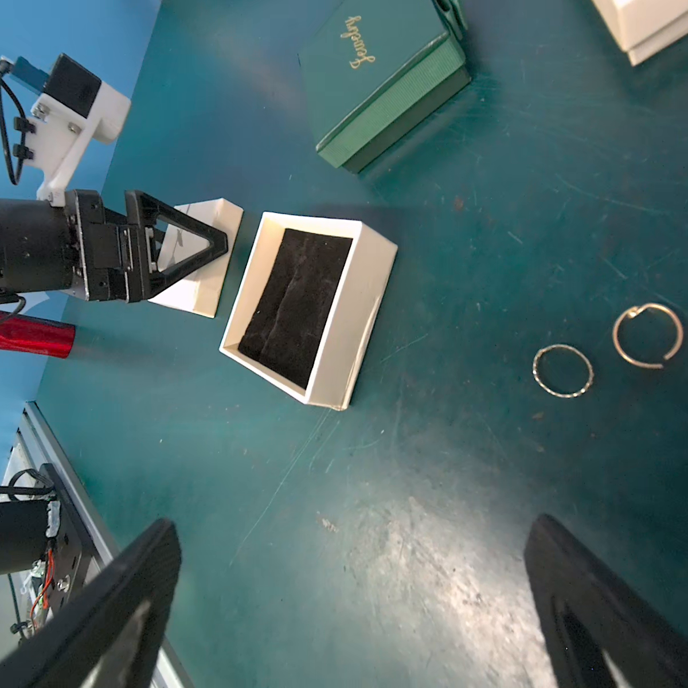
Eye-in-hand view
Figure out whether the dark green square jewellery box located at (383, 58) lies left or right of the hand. Should be right.
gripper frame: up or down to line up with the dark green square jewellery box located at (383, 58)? Go up.
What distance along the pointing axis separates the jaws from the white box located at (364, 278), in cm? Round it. About 12 centimeters.
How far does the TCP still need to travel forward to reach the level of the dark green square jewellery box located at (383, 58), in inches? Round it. I'd say 7 inches.
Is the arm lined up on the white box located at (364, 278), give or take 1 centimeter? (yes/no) No
